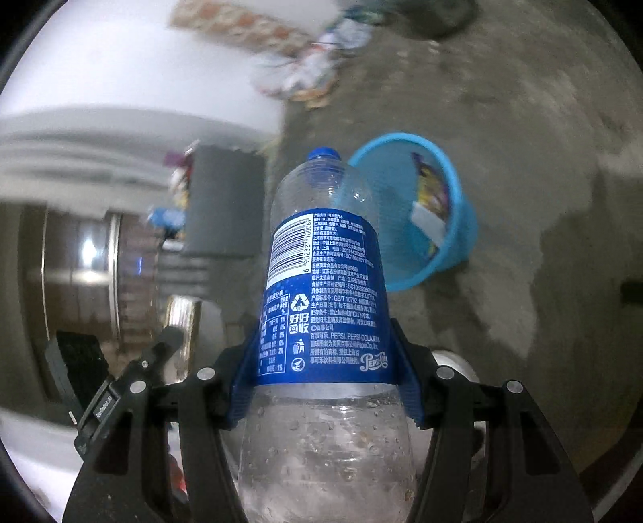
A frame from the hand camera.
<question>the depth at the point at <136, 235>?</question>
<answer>186.8 cm.</answer>
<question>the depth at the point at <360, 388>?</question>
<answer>7.7 cm.</answer>
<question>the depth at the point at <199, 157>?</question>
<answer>101.5 cm.</answer>
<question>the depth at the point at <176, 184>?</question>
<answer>104.8 cm.</answer>
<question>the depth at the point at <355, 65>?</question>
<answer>71.4 cm.</answer>
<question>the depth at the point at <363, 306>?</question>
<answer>9.4 cm.</answer>
